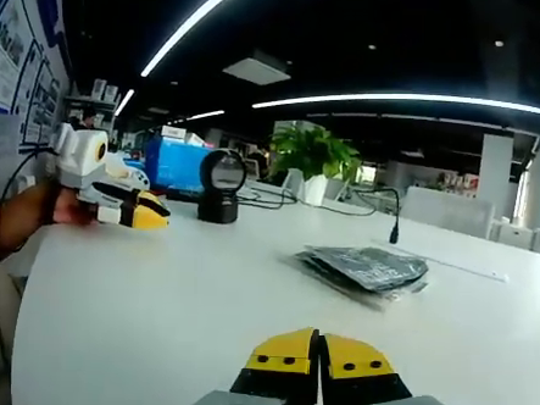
Distance of the point at (334, 171) from the lens? Answer in centimetres. Digits only. -> 93.5
Is the point at (423, 129) more distant from the camera than 250 centimeters? (Y/N) -> Y
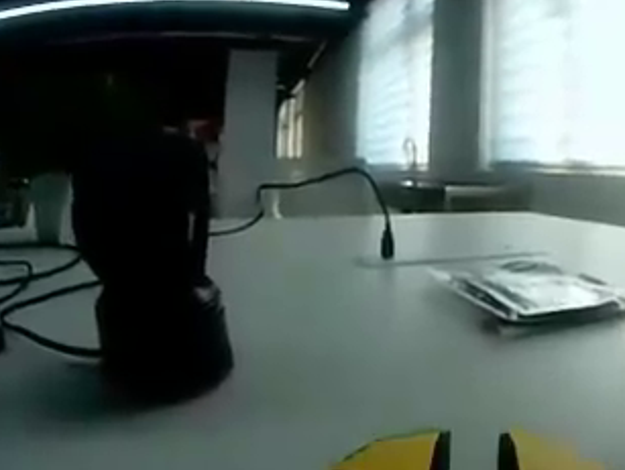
Distance of the point at (603, 271) from the lens? Answer in centimetres. Digits only. -> 45.0
Is the point at (192, 31) more distant from the camera than 900 centimeters? (Y/N) -> N
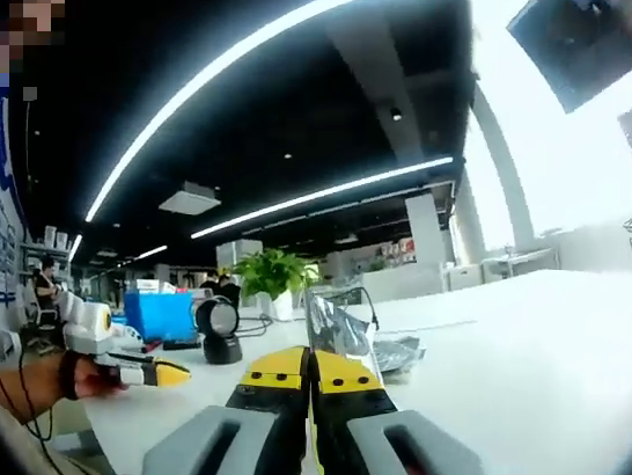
Distance of the point at (315, 79) from the lens? Answer in centimetres. Digits only. -> 213.3
Is the point at (348, 162) more distant from the camera than 650 centimeters? (Y/N) -> N
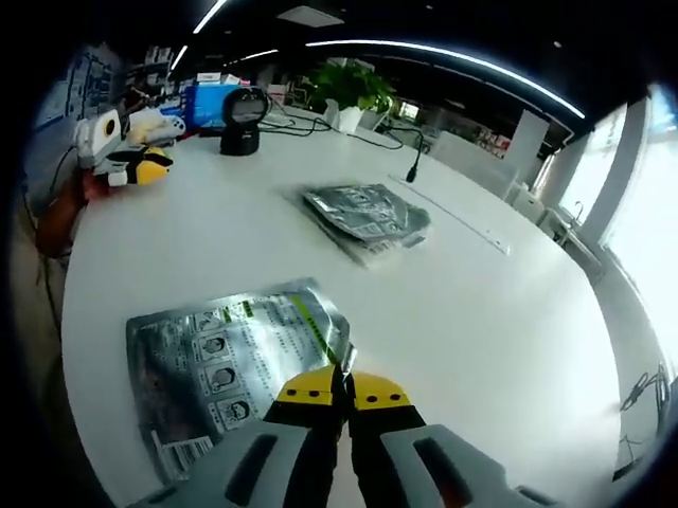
Distance of the point at (244, 343) from the lens? Answer in centimetres. Digits only. -> 12.0
Is the point at (238, 249) more distant from the camera than 8 centimeters? (Y/N) -> Y
